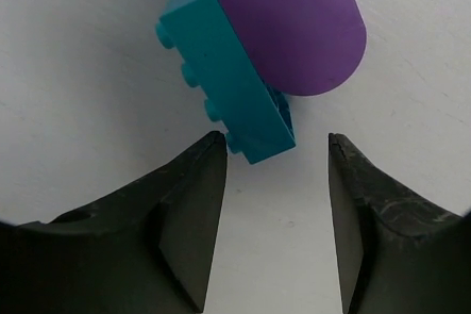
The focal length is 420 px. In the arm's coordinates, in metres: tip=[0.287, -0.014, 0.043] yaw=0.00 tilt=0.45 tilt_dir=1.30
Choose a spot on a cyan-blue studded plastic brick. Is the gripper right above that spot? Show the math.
Cyan-blue studded plastic brick: at (224, 86)
Going straight down, the gripper lands at: (275, 138)
Gap right in the picture ≈ -0.016 m
Gap up in the picture ≈ 0.022 m
Picture right, in the arm's axes = (cos(yaw), sin(yaw)) = (cos(0.00), sin(0.00)) = (1.000, 0.000)
Picture up, in the arm's axes = (-sin(yaw), cos(yaw)) = (0.000, 1.000)
Move = gap right × picture right + gap up × picture up = -0.016 × (1.000, 0.000) + 0.022 × (0.000, 1.000) = (-0.016, 0.022) m
Goal = tip + move = (0.287, -0.014) + (-0.016, 0.022) = (0.271, 0.008) m
Length of the move = √((-0.016)² + 0.022²) = 0.027 m
Lined up (within 0.02 m)? 0.027 ≥ 0.02, so no
